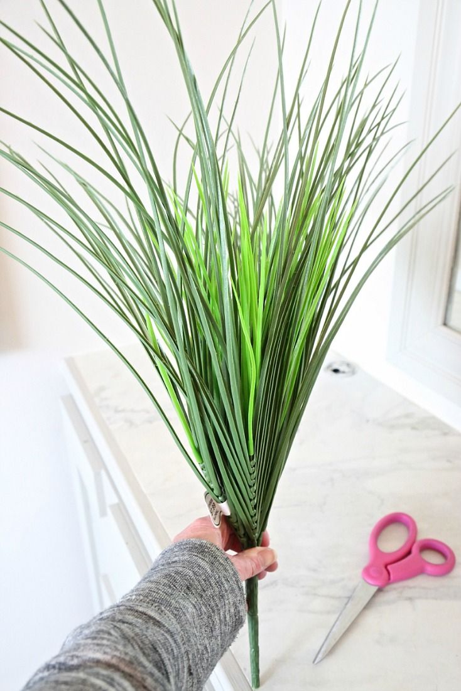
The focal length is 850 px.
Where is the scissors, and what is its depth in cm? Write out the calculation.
Pixel: (387, 573)
Opposite edges: (313, 661), (425, 538)
Size in pixels = sqrt((425 - 313)^2 + (661 - 538)^2) = 166 px
Real size ≈ 18.0 cm
Depth = focal length * real size / size in pixels = 850 * 18.0 / 166 = 92.2 cm
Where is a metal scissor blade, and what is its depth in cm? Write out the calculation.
Pixel: (346, 617)
Opposite edges: (314, 663), (369, 583)
Size in pixels = sqrt((369 - 314)^2 + (663 - 583)^2) = 97 px
Real size ≈ 10.0 cm
Depth = focal length * real size / size in pixels = 850 * 10.0 / 97 = 87.6 cm
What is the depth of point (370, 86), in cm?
115.8
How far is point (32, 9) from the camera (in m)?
1.173
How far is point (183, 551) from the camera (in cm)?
75.2
